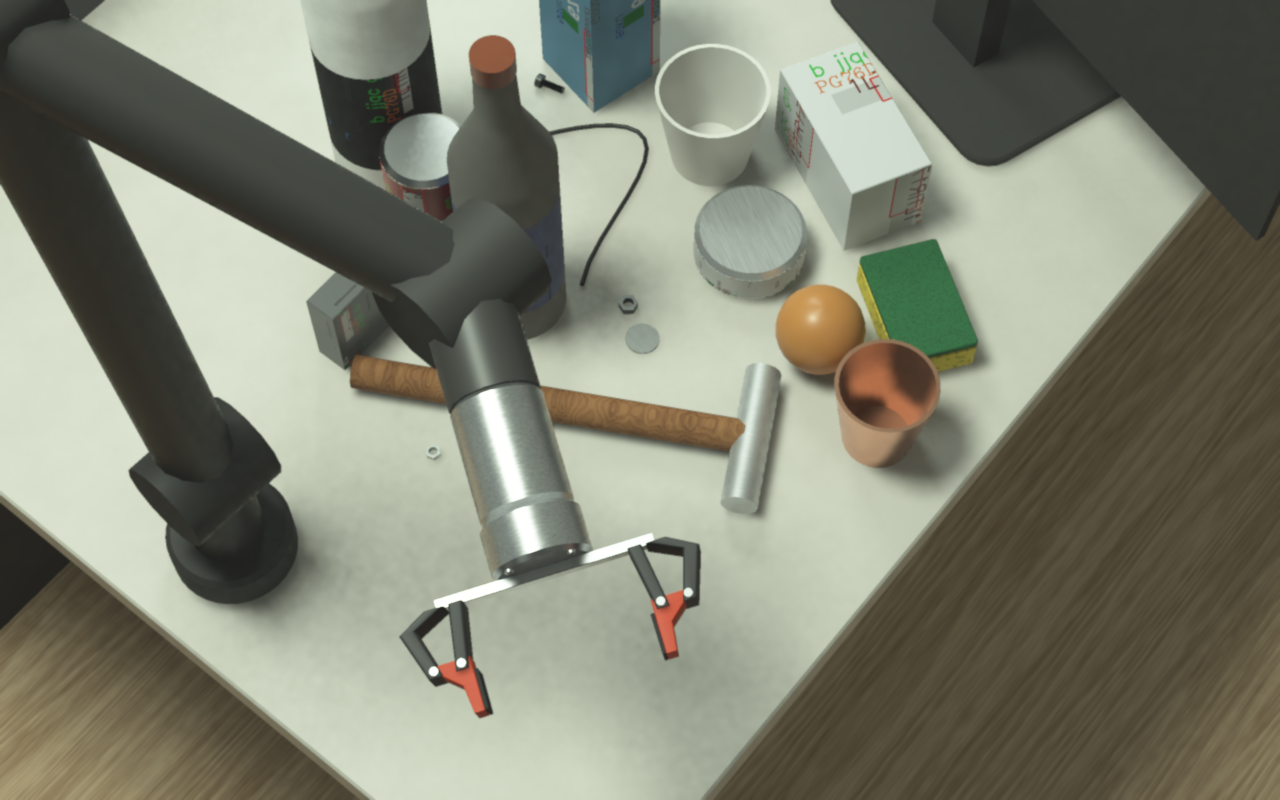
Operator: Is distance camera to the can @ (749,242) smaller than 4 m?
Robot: yes
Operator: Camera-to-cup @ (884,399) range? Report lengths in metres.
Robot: 1.59
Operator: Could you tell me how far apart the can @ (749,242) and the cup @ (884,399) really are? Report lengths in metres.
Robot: 0.16
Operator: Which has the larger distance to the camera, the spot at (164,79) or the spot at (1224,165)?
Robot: spot at (1224,165)
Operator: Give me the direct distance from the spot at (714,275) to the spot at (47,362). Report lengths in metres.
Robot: 0.50
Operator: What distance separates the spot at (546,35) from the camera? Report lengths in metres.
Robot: 1.72
